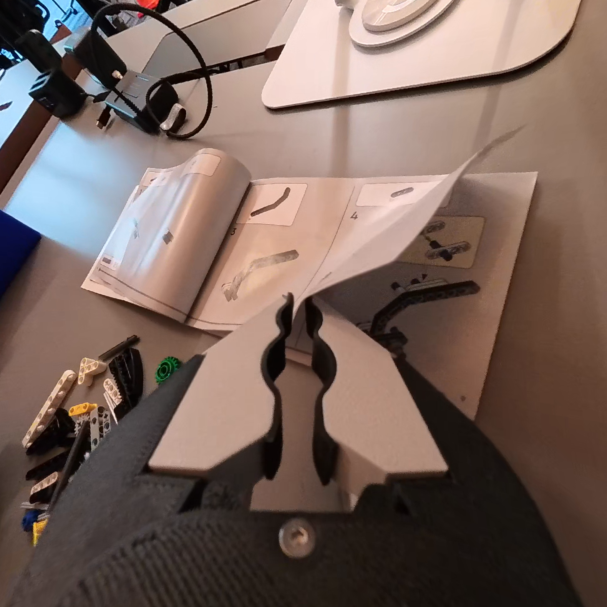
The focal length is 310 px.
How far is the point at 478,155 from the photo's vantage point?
0.180m

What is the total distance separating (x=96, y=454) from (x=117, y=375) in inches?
7.74

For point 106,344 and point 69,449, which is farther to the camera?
point 106,344

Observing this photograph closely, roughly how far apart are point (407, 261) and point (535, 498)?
11.6 cm

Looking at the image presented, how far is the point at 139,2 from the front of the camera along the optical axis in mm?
2736

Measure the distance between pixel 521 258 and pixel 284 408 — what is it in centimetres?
14.1

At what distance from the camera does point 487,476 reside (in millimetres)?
61

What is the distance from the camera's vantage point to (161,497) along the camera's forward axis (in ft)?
0.184

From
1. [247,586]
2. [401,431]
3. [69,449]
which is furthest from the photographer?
[69,449]

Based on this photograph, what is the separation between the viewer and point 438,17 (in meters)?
0.236

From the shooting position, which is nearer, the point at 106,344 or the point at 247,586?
the point at 247,586

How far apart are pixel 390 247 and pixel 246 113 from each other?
0.242m

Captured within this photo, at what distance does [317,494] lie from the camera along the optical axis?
0.145 m

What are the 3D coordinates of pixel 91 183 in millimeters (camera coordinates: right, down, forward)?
(-276, -152, 410)

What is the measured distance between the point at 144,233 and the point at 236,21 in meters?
0.312

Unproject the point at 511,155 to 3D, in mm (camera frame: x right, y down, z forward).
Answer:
(111, -78, 173)

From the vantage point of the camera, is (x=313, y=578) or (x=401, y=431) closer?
(x=313, y=578)

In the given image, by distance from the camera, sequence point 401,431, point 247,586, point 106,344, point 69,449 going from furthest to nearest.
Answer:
point 106,344 > point 69,449 > point 401,431 > point 247,586

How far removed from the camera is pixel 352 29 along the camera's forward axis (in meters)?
0.269

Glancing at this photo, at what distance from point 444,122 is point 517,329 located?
5.46 inches

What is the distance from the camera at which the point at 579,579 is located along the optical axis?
0.099 metres

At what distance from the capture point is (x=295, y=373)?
176mm

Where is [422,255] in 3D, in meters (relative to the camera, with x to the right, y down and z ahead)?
(0.063, -0.024, 0.169)
